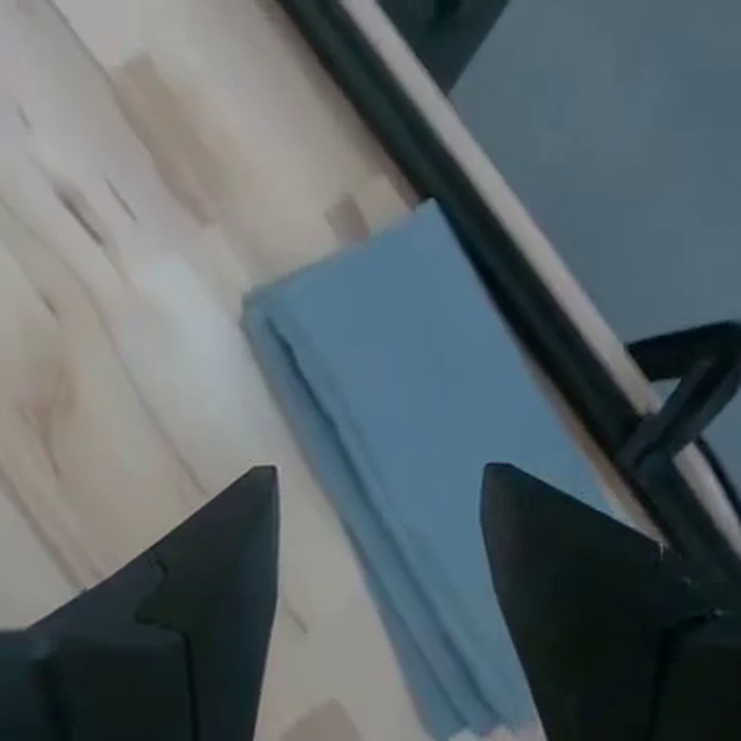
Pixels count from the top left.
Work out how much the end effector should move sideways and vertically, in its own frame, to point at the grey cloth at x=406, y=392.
Move the gripper 2.9 centimetres right and 6.3 centimetres down.

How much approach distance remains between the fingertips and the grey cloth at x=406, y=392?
About 19.7 centimetres along the axis.

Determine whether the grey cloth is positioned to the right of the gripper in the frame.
Yep.

